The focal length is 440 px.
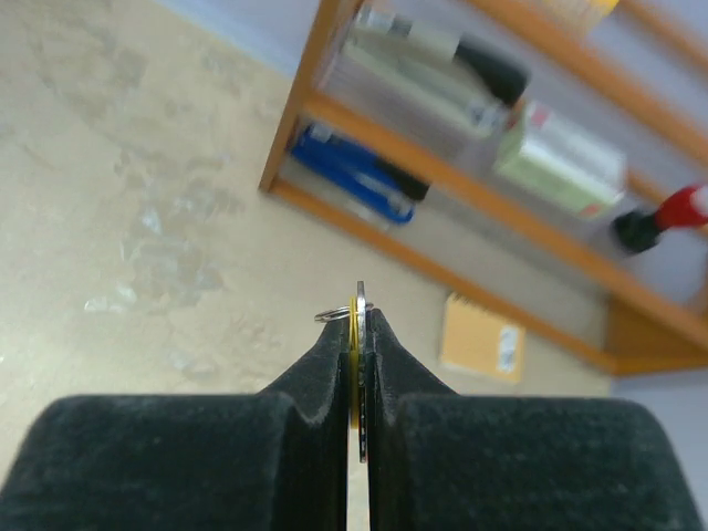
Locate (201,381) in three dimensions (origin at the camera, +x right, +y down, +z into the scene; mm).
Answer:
(-141, 97, 382)

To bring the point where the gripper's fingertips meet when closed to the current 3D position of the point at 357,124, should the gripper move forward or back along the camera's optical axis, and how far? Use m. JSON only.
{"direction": "forward", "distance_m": 0.185}

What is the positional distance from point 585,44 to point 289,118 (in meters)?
0.207

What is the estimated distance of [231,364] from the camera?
396mm

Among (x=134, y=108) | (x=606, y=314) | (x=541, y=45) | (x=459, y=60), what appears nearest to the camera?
(x=541, y=45)

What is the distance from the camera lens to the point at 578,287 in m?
0.590

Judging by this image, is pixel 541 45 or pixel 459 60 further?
pixel 459 60

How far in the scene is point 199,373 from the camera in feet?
1.257

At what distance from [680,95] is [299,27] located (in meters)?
0.393

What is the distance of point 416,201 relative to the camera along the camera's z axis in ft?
1.540

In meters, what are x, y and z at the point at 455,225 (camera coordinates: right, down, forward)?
(0.117, -0.058, 0.543)

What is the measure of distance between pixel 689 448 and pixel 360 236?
17.52 inches

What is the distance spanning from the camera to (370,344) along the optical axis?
109 mm

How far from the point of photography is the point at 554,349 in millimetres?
540

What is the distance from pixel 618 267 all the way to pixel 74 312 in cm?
48.7

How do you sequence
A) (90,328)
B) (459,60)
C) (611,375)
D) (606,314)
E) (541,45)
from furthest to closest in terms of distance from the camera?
(606,314) → (611,375) → (90,328) → (459,60) → (541,45)

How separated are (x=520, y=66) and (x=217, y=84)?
323 millimetres

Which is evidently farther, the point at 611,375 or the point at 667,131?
the point at 611,375

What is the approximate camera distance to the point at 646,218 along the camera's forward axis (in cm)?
39.3

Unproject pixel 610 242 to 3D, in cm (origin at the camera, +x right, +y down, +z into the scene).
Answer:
(23.7, -2.7, 41.1)

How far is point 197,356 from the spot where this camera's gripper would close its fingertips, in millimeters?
285

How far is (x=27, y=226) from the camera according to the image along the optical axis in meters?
0.368

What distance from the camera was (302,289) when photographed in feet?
1.457

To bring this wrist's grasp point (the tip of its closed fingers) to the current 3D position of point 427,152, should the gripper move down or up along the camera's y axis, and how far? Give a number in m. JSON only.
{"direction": "up", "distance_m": 0.112}

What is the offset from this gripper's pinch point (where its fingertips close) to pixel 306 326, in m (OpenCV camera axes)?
(-0.053, 0.040, 0.284)

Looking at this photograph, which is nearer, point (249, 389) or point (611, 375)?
point (249, 389)

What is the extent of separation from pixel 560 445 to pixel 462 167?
0.357 metres
